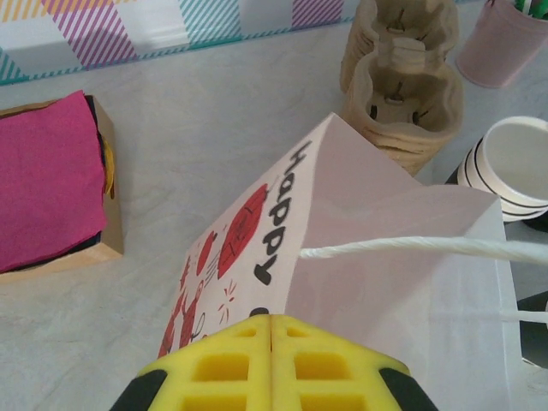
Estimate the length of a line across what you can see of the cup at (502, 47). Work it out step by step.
Physical size ≈ 8.3 cm
Opposite edges: (473, 32), (528, 61)
Size in the image = √((528 - 473)² + (61 - 32)²) = 62 px
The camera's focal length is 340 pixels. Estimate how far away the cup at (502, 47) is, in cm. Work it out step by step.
Distance = focal length · physical size / size in the image = 340 · 8.3 / 62 = 45.5 cm
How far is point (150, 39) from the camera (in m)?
0.525
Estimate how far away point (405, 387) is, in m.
0.057
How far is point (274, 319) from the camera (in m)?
0.085
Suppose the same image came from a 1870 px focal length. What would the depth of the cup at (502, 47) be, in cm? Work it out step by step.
Distance = focal length · physical size / size in the image = 1870 · 8.3 / 62 = 250.3 cm
